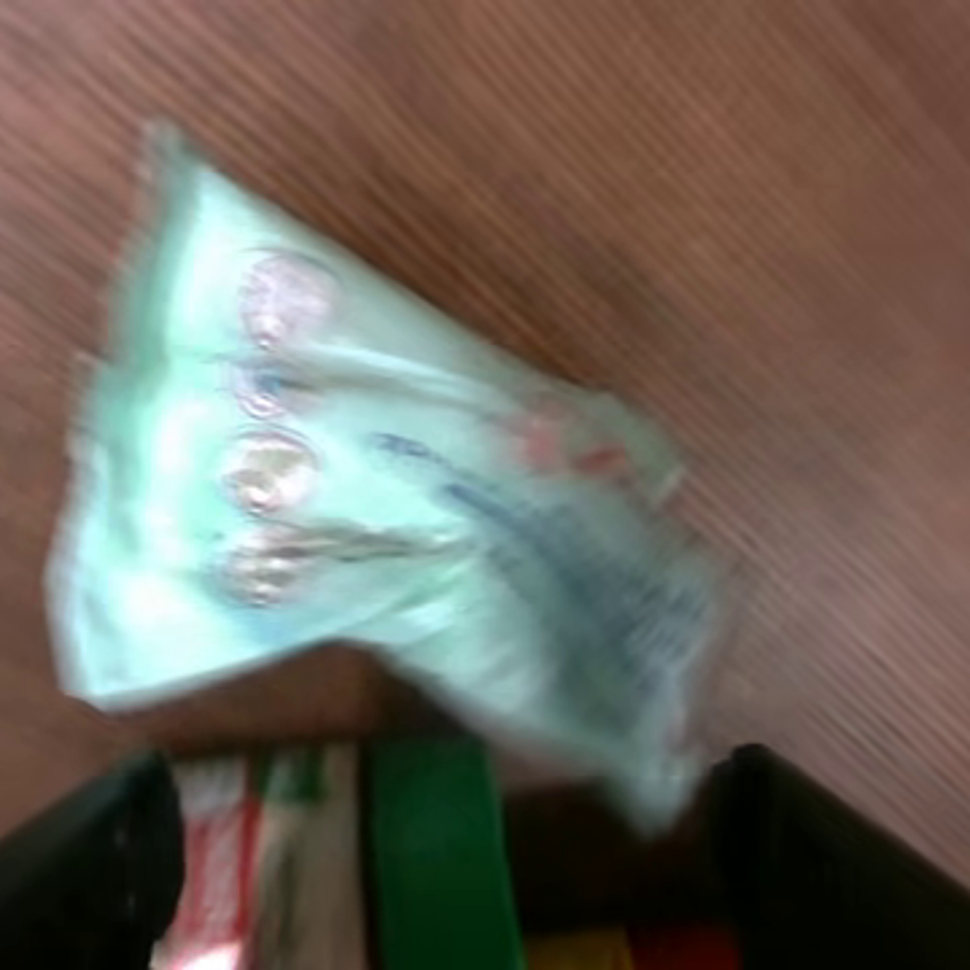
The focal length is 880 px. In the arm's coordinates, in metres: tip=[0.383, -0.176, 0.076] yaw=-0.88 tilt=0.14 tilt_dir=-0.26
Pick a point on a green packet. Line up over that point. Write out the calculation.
Green packet: at (359, 486)
Where the gripper would land: (404, 515)
Error right in the picture ~ -0.008 m
Error up in the picture ~ 0.007 m
Picture right, in the arm's axes = (cos(yaw), sin(yaw)) = (cos(-0.88), sin(-0.88)) = (0.637, -0.771)
Picture up, in the arm's axes = (-sin(yaw), cos(yaw)) = (0.771, 0.637)
Move = error right * picture right + error up * picture up = -0.008 * (0.637, -0.771) + 0.007 * (0.771, 0.637) = (0.000, 0.011) m
Goal = tip + move = (0.383, -0.176) + (0.000, 0.011) = (0.383, -0.165) m
Length of the move = sqrt(0.000**2 + 0.011**2) = 0.011 m
Lined up before the move (within 0.02 m)? 0.011 < 0.02, so yes
